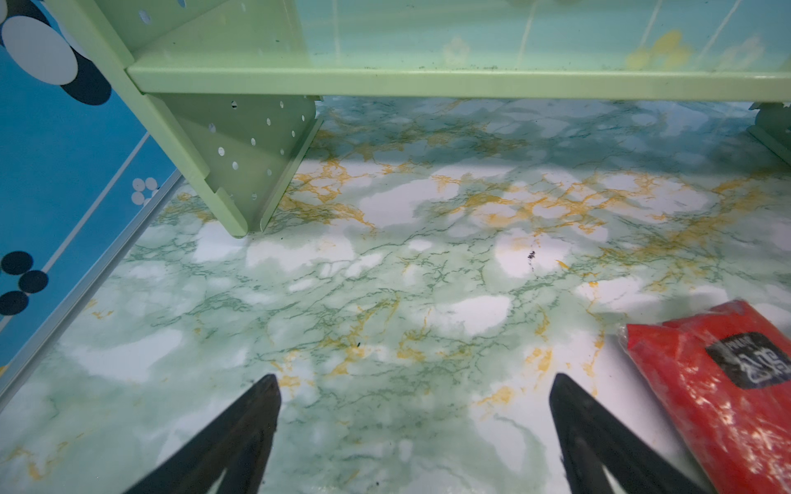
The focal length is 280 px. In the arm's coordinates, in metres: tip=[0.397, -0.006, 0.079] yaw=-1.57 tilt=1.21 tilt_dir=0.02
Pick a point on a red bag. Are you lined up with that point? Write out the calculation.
Red bag: at (712, 361)
Where the gripper would land if it went straight down: (414, 429)
Error right in the image ≈ 0.146 m
Error up in the image ≈ 0.019 m
Image right, in the arm's axes = (cos(yaw), sin(yaw)) = (cos(-1.57), sin(-1.57)) = (0.001, -1.000)
Image up, in the arm's axes = (-sin(yaw), cos(yaw)) = (1.000, 0.001)
Move = error right × image right + error up × image up = 0.146 × (0.001, -1.000) + 0.019 × (1.000, 0.001) = (0.019, -0.146) m
Target = tip + move = (0.397, -0.006) + (0.019, -0.146) = (0.416, -0.152) m
Length of the move = √(0.019² + (-0.146)²) = 0.147 m
Lined up (within 0.02 m)? 0.147 ≥ 0.02, so no
